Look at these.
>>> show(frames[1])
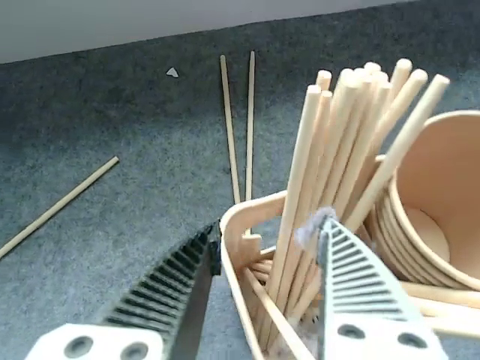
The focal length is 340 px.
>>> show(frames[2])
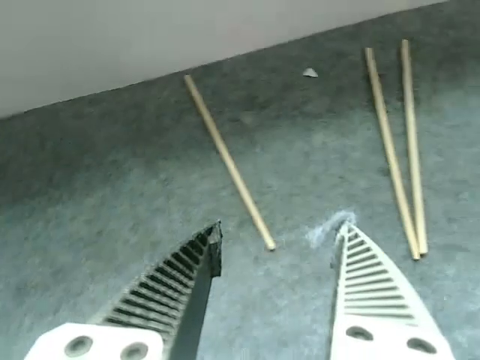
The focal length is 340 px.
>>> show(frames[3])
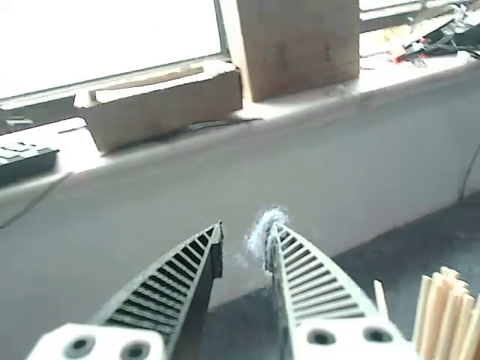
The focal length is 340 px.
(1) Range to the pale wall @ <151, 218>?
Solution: 41.8 cm
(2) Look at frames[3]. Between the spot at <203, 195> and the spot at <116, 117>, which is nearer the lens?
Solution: the spot at <116, 117>
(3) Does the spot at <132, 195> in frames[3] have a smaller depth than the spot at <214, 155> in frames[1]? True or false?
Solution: false
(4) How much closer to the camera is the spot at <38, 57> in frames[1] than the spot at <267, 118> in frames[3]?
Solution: 13.8 cm
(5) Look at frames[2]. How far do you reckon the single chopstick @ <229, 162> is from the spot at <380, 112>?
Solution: 13.2 cm
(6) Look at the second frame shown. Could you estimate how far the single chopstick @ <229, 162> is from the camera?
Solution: 29.0 cm
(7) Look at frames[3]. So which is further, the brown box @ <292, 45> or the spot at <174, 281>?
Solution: the brown box @ <292, 45>
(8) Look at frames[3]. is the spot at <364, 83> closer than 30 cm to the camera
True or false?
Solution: false
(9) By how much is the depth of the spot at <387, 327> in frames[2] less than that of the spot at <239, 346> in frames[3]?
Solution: 37.8 cm
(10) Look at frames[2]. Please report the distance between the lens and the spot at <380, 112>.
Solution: 28.2 cm
